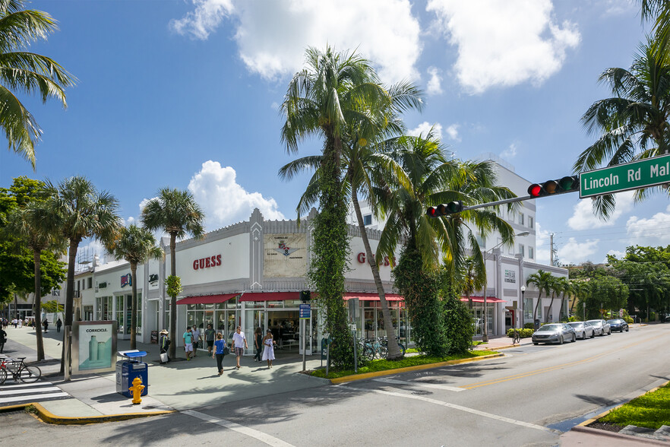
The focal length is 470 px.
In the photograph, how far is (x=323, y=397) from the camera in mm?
13328

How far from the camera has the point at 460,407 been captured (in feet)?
37.8

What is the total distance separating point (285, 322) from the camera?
82.2 ft

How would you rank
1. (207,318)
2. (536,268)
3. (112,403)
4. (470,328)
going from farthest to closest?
(536,268), (207,318), (470,328), (112,403)

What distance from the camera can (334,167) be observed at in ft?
59.4

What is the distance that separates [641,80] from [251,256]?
17.8m

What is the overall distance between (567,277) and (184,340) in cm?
4096

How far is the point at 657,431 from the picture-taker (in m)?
8.93

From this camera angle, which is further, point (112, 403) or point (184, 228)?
point (184, 228)

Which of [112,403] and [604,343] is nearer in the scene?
[112,403]

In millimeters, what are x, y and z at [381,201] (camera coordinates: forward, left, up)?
(21266, -2093, 970)

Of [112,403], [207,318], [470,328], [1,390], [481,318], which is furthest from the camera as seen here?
[481,318]

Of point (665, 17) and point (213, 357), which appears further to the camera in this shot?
point (213, 357)

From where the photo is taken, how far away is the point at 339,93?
60.0 feet

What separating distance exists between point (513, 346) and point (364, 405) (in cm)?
2122

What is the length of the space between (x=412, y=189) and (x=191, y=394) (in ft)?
36.7

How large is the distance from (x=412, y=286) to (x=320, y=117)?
27.5ft

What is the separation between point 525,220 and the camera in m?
54.2

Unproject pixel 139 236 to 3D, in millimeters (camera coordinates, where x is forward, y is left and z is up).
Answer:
(29078, 11984, -814)

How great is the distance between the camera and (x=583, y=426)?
962cm

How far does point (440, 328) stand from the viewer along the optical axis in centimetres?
2100

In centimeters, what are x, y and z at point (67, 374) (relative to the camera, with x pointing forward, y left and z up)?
(1745, 985, -554)

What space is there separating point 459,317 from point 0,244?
27704mm
